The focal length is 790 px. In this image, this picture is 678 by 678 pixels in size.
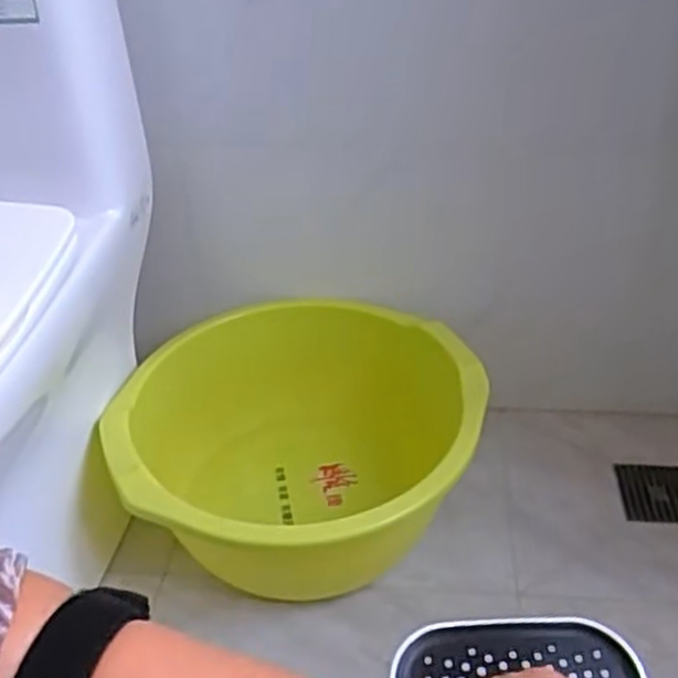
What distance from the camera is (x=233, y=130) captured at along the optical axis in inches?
44.92

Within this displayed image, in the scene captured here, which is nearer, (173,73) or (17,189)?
(17,189)

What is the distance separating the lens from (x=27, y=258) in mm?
720

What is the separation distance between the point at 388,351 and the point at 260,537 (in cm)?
36.8

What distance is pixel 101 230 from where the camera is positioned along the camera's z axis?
31.01 inches

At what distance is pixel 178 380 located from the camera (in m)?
1.074

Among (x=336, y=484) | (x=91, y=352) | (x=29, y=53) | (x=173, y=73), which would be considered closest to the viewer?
(x=29, y=53)

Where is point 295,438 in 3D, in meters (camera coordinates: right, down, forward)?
(-0.058, 0.135, 1.077)

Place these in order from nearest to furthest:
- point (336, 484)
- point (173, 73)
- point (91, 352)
point (91, 352)
point (336, 484)
point (173, 73)

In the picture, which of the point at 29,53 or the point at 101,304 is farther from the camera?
the point at 101,304

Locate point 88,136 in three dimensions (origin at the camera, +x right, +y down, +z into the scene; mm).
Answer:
(-252, -205, 806)

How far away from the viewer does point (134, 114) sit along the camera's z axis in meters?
0.814

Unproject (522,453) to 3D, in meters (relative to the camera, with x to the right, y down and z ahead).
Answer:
(0.249, 0.155, 1.069)

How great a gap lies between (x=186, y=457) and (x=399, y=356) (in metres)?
0.317

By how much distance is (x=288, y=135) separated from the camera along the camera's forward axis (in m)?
1.169

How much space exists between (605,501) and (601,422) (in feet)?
0.493

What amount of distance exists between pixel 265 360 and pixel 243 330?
5.0 cm

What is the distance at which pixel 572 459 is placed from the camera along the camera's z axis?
3.486 ft

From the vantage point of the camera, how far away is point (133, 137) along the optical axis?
822 mm

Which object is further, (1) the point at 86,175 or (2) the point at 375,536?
(1) the point at 86,175

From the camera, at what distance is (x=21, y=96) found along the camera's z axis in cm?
78.0

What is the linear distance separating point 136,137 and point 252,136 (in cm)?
34.0

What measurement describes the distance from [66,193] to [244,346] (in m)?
0.320
